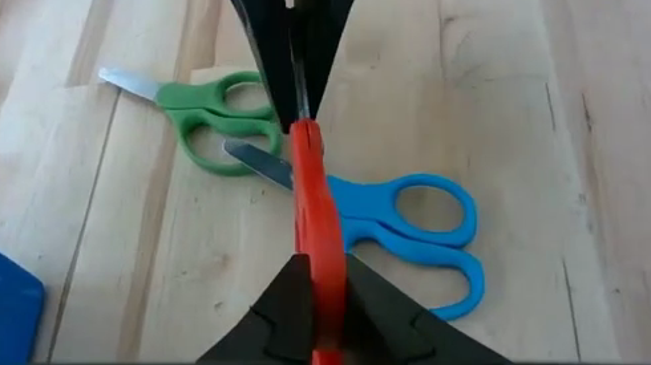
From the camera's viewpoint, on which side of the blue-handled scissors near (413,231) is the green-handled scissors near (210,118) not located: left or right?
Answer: right
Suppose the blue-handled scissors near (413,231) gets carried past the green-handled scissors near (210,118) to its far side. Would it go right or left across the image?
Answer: left
